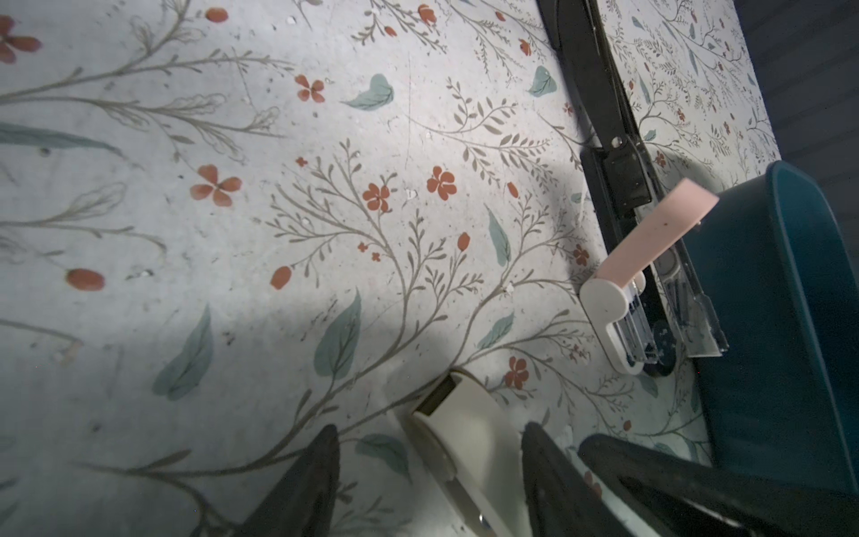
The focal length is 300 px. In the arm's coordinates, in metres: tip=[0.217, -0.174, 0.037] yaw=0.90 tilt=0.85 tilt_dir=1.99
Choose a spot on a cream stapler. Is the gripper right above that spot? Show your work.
Cream stapler: at (464, 442)
Going straight down, the gripper lands at: (394, 425)
Offset right in the image ≈ 0.013 m
Offset up in the image ≈ -0.001 m
Image right, in the arm's axes = (cos(yaw), sin(yaw)) = (cos(0.90), sin(0.90)) = (0.622, 0.783)
Image up, in the arm's axes = (-sin(yaw), cos(yaw)) = (-0.783, 0.622)
Move = offset right · image right + offset up · image up = 0.013 · (0.622, 0.783) + (-0.001) · (-0.783, 0.622) = (0.009, 0.010) m
Target = tip + move = (0.217, -0.174) + (0.009, 0.010) = (0.226, -0.164) m
Length of the move = √(0.009² + 0.010²) = 0.013 m
Lined up (within 0.02 m)? 0.013 < 0.02, so yes
